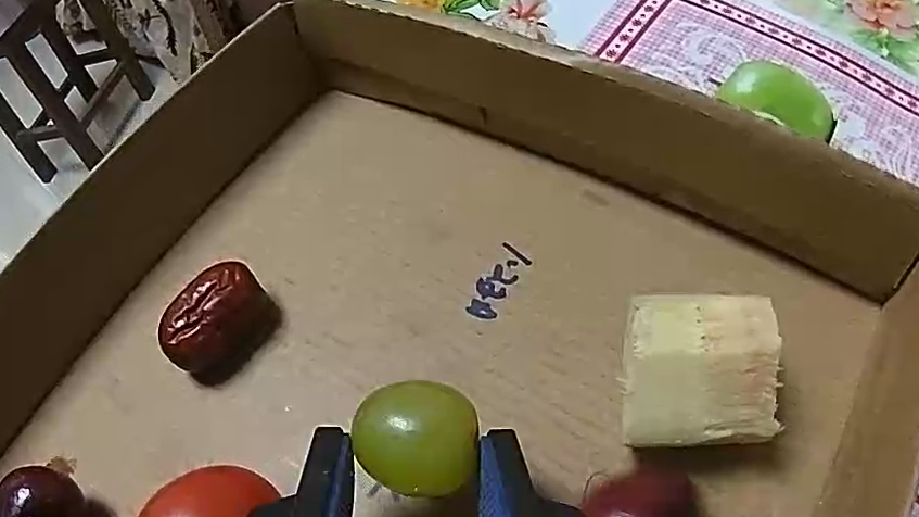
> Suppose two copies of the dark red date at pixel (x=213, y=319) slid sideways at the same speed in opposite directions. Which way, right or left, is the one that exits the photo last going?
right
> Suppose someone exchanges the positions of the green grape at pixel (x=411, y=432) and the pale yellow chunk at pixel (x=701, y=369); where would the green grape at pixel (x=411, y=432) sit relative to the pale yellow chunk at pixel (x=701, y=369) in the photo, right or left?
right
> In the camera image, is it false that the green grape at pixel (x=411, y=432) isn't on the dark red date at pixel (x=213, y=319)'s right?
yes
